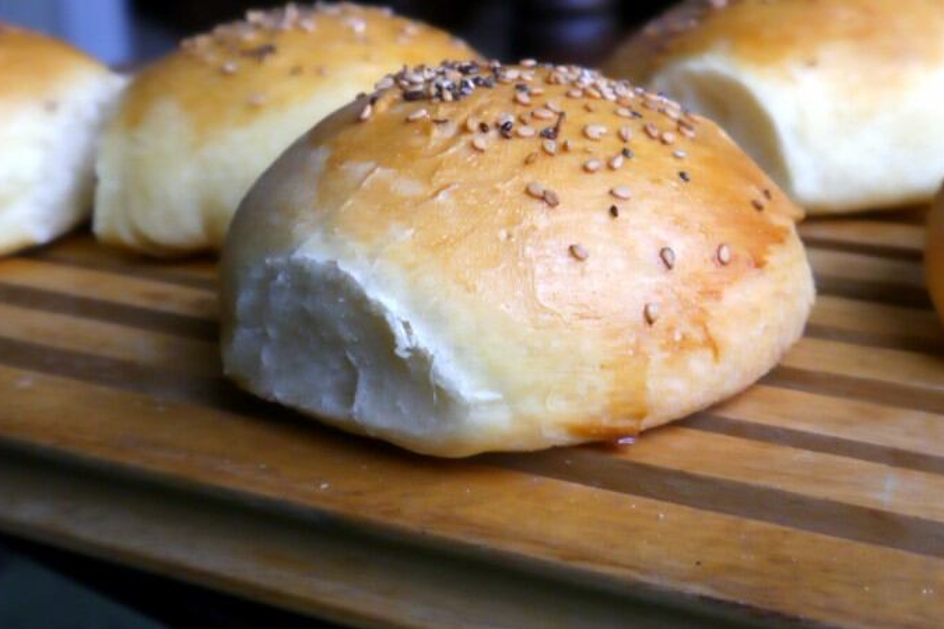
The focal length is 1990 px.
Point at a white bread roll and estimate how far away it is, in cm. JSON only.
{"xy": [511, 264], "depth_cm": 29.2}
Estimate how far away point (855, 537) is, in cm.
27.4
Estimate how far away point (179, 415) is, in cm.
30.9
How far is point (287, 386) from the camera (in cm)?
30.3
